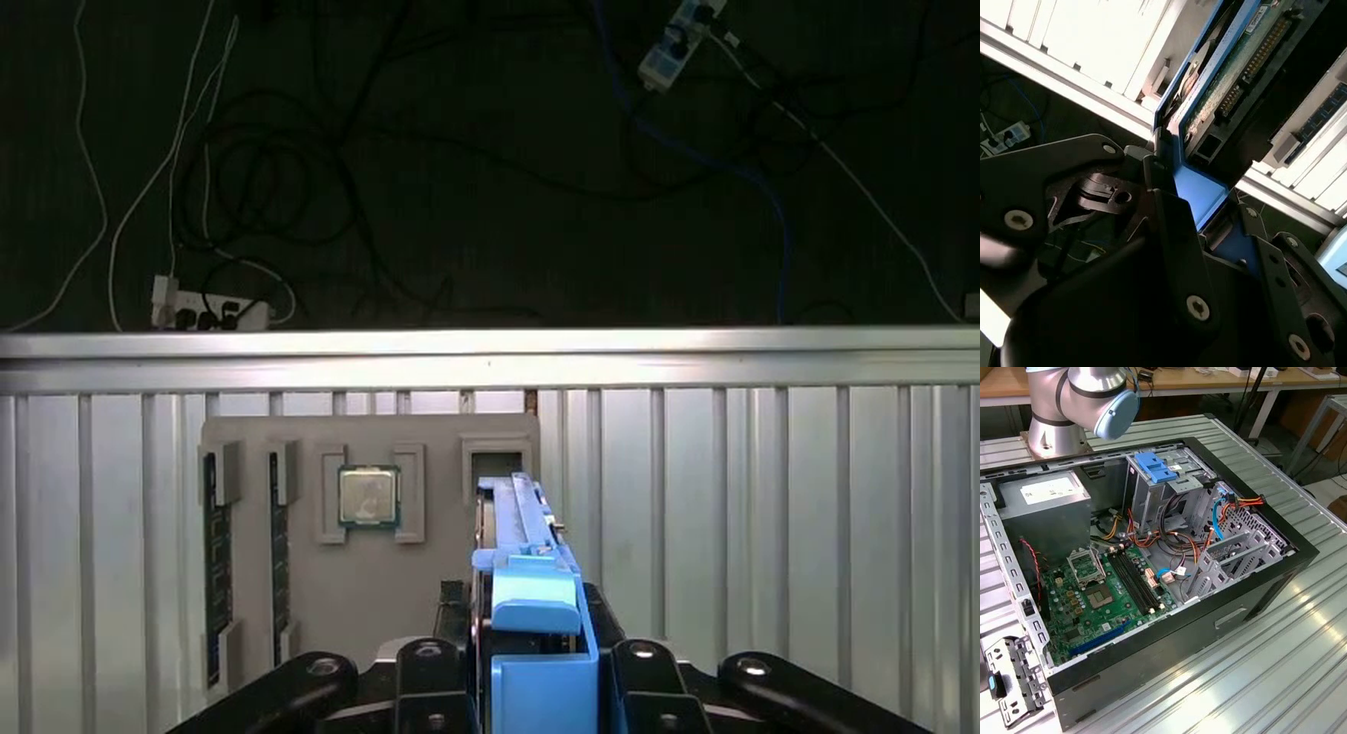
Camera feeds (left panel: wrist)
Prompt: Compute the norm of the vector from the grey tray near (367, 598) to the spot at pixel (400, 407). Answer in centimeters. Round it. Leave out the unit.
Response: 12

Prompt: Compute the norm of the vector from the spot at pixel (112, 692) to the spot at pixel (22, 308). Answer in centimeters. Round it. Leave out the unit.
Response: 116

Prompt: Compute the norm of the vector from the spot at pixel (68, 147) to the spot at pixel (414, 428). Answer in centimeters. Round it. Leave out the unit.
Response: 128

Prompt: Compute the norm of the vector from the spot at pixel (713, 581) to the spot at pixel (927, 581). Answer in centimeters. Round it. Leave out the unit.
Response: 14

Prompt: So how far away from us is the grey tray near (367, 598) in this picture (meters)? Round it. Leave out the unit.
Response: 0.37

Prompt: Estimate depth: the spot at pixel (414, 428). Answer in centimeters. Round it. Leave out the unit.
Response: 37

